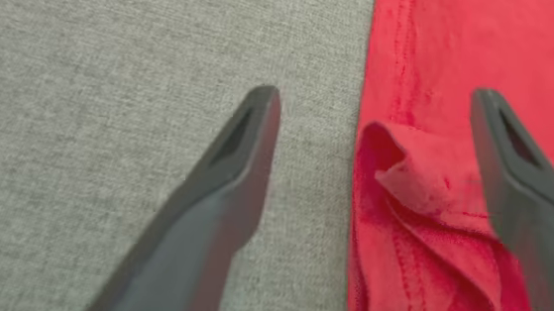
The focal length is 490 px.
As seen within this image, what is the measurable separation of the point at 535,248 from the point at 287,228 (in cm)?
8.3

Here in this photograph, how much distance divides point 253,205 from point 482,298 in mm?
82

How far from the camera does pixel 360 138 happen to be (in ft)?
0.51

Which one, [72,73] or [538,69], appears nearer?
[72,73]

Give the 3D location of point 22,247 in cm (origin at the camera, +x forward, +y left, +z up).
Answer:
(13.0, 6.0, -2.1)

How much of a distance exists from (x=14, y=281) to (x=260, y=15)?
0.357 feet

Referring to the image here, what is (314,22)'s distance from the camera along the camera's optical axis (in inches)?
7.23

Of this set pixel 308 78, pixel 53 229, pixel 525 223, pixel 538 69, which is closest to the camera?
pixel 525 223

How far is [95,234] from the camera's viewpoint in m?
0.14

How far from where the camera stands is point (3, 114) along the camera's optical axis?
0.460 feet

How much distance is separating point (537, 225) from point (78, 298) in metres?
0.10

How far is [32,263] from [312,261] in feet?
0.23

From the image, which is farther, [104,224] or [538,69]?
[538,69]

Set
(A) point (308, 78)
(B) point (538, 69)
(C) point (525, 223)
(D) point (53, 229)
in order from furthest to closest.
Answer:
(B) point (538, 69)
(A) point (308, 78)
(D) point (53, 229)
(C) point (525, 223)

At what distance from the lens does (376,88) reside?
0.17 m

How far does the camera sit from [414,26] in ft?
0.64

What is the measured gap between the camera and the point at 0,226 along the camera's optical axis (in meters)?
0.13

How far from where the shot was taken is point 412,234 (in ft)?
0.46

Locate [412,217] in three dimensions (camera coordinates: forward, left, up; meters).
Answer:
(0.141, -0.039, -0.018)

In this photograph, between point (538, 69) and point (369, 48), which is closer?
point (369, 48)

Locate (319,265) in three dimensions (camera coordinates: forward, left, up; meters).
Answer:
(0.145, -0.013, -0.031)

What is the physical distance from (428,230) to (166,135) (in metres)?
0.08

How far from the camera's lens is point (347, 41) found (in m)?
0.18
